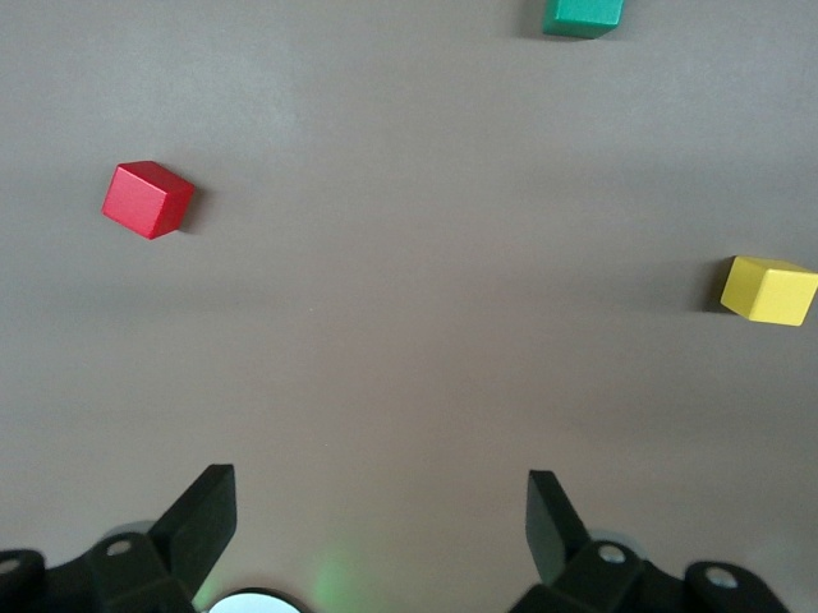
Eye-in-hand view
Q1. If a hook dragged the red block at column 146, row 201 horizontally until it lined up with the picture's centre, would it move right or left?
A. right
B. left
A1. A.

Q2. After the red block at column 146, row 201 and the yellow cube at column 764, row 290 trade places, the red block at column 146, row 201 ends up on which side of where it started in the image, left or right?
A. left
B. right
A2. B.

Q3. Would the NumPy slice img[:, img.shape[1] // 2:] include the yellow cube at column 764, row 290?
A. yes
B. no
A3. A.

